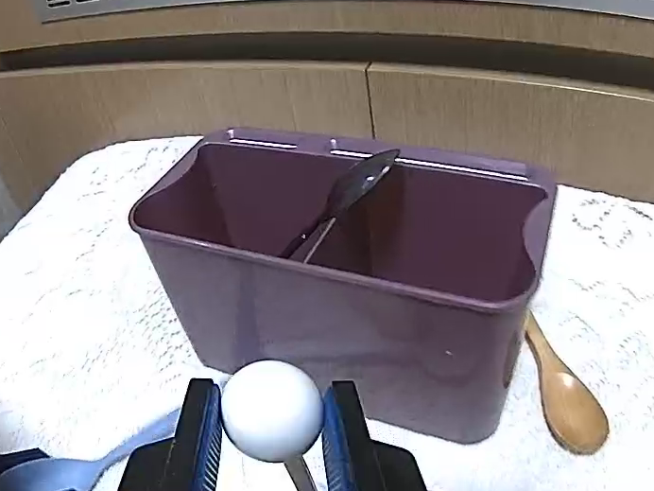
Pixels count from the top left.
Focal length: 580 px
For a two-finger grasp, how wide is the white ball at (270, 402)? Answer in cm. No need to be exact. The physical width of the white ball at (270, 402) comes out to 2 cm.
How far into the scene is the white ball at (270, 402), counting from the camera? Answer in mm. In camera coordinates, the white ball at (270, 402) has a depth of 114 mm.
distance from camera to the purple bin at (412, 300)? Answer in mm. The distance between the lens and the purple bin at (412, 300) is 213 mm.
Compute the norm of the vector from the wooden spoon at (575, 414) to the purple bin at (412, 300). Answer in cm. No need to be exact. The segment joining the wooden spoon at (575, 414) and the purple bin at (412, 300) has a length of 12 cm.
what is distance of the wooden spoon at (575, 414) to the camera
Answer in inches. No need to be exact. Seen from the camera, the wooden spoon at (575, 414) lies at a depth of 10 in.
